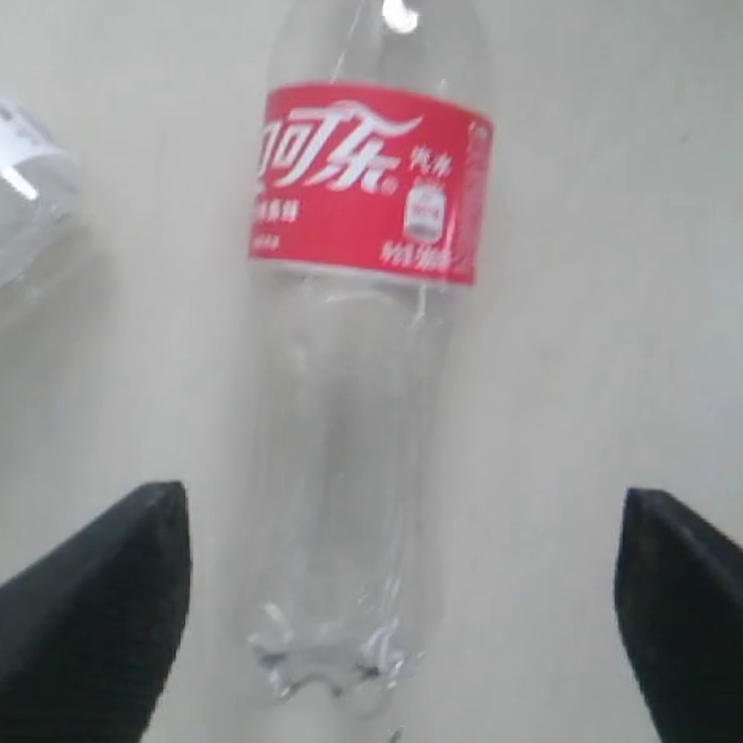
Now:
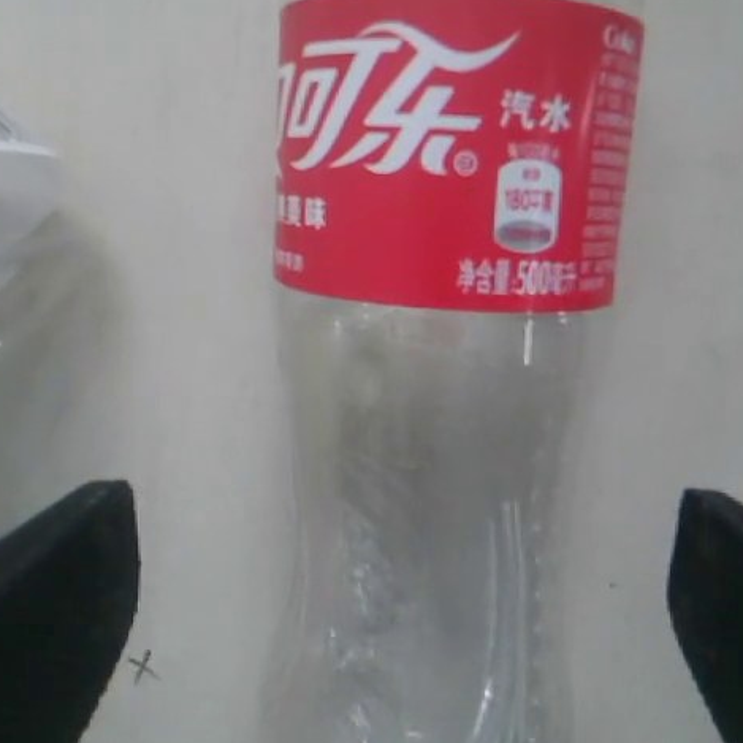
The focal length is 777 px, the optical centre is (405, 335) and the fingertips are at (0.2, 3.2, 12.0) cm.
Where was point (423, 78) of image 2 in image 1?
[366, 136]
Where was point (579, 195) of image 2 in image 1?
[455, 212]
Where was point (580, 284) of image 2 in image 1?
[455, 266]
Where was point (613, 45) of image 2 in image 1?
[475, 133]
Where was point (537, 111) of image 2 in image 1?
[432, 161]
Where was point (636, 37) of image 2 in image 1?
[488, 131]
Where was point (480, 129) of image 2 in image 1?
[398, 168]
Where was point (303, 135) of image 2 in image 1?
[284, 165]
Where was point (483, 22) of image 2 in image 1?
[402, 109]
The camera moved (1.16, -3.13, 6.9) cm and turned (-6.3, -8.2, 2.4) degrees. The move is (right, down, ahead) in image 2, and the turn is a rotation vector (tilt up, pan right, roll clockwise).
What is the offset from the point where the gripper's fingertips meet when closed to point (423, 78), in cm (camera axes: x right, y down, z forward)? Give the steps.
Match in image 1: (366, 136)
Lens distortion: small
Corrected for the turn = (366, 136) rotated by (6.3, 8.2, -2.4) degrees = (468, 41)
Shift in x = 468 − 423 = 45 px
Pixels from centre = 468 − 405 = 63 px
Depth = (focal length × move right − pixels from centre × move ahead) ÷ shift = (777 × 1.16 − 63 × 6.9) ÷ 45 = (901.32 − 434.7) ÷ 45 = 466.62 ÷ 45 = 10.4 cm
Right of the camera = (x − centre x) × depth ÷ focal length = (423 − 405) × 10.4 ÷ 777 = 0.2 cm
Down from the camera = (y − centre y) × depth ÷ focal length = (78 − 335) × 10.4 ÷ 777 = -3.4 cm
From the fingertips = (right, down, depth) − fingertips = (0.2, -3.4, 10.4) − (0.2, 3.2, 12.0) = (0.0, -6.6, -1.6) cm
Between the fingers? no
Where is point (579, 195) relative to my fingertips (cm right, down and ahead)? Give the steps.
Match in image 1: (455, 212)
Lens distortion: small
Corrected for the turn = (455, 212) rotated by (6.3, 8.2, -2.4) degrees = (564, 115)
Shift in y = 115 − 195 = -80 px
Pixels from centre = 115 − 335 = -220 px
Depth = (focal length × move down − pixels from centre × move ahead) ÷ shift = (777 × (-3.13) − (-220) × 6.9) ÷ (-80) = (-2432.01 − (-1518)) ÷ (-80) = -914.01 ÷ (-80) = 11.4 cm
Right of the camera = (x − centre x) × depth ÷ focal length = (579 − 405) × 11.4 ÷ 777 = 2.6 cm
Down from the camera = (y − centre y) × depth ÷ focal length = (195 − 335) × 11.4 ÷ 777 = -2.1 cm
From the fingertips = (right, down, depth) − fingertips = (2.6, -2.1, 11.4) − (0.2, 3.2, 12.0) = (2.4, -5.3, -0.6) cm
Between the fingers? no
